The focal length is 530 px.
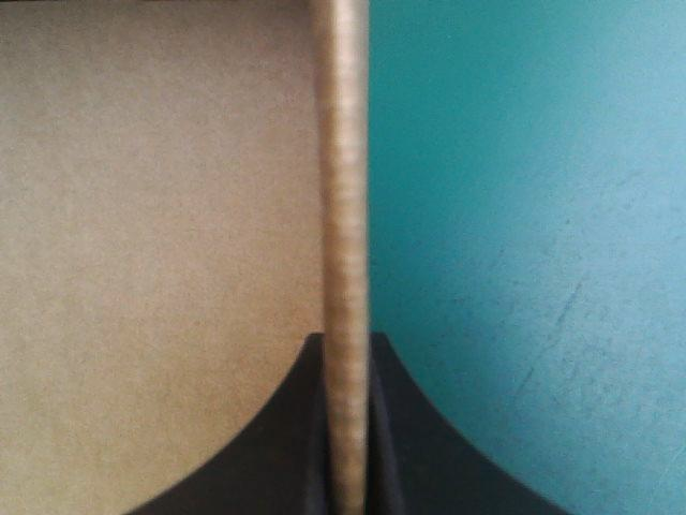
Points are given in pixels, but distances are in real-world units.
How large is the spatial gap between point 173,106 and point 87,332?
0.257 feet

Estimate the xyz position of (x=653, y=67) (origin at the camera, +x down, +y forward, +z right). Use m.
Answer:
(-0.100, 0.323, 0.188)

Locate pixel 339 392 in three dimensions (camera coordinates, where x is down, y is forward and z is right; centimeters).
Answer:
(2.6, 8.6, 0.0)

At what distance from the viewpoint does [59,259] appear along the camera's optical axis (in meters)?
0.17

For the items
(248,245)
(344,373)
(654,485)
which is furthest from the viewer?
(654,485)

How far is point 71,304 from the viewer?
17.2 centimetres

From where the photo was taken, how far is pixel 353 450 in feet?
0.28

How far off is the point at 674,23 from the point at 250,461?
0.37 metres

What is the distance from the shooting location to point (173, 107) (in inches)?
6.28

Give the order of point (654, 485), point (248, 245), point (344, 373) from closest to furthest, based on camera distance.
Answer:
point (344, 373) → point (248, 245) → point (654, 485)

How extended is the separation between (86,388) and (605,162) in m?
0.29

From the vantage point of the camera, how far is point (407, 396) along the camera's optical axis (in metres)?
0.09

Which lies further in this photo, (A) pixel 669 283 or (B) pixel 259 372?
(A) pixel 669 283

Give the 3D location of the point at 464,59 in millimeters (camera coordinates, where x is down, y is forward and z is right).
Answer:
(-120, 369, 85)

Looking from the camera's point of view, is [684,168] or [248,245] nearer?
[248,245]

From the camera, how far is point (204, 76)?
0.517 ft

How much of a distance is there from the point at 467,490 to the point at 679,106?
32.1 centimetres

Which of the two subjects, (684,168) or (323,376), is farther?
(684,168)

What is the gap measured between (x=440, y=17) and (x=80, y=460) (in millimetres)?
351

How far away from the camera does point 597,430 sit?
0.887 feet

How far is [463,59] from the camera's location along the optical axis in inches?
14.53

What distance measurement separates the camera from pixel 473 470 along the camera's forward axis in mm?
70

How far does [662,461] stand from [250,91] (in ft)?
0.84
